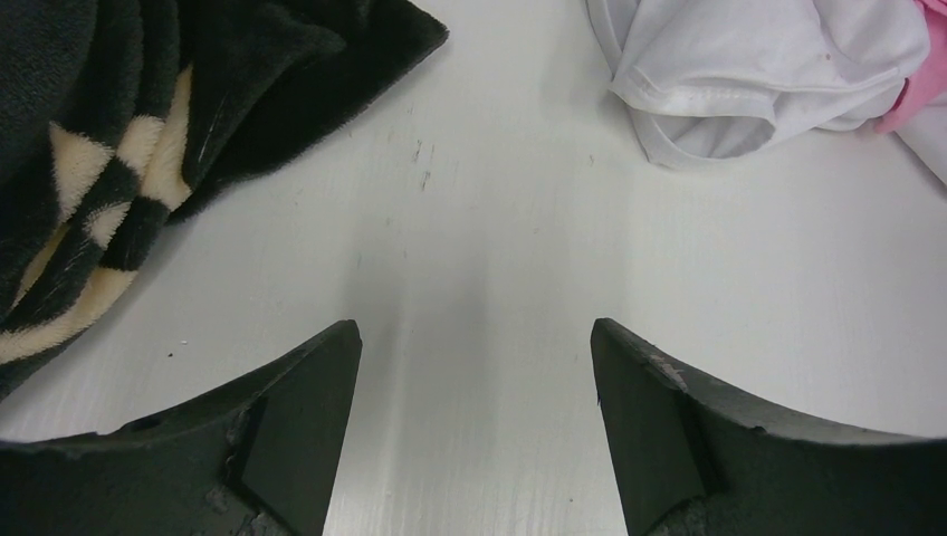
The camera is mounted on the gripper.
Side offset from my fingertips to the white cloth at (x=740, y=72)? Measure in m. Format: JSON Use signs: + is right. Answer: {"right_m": 0.118}
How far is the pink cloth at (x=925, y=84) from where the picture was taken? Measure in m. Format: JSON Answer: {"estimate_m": 0.266}
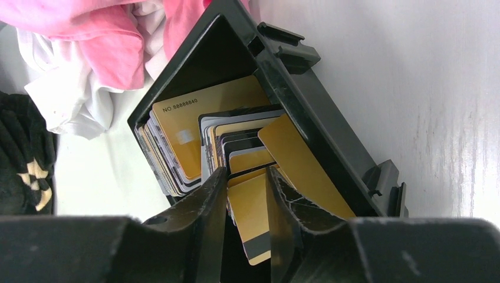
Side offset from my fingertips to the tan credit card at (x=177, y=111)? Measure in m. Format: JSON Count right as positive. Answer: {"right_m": -0.044}
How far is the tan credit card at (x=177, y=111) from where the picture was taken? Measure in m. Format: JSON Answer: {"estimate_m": 0.165}
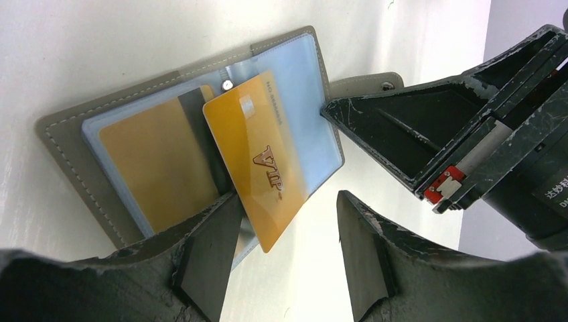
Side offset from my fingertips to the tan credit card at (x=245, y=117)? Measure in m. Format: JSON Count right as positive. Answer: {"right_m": -0.020}
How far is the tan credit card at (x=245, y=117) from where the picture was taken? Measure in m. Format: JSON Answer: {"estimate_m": 0.149}
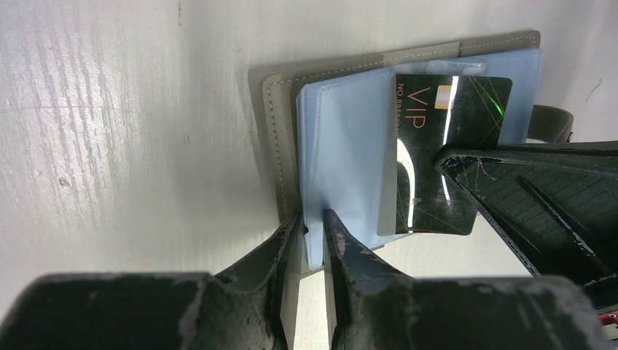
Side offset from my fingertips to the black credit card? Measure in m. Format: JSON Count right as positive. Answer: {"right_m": 0.065}
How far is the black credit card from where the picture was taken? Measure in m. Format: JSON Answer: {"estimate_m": 0.146}
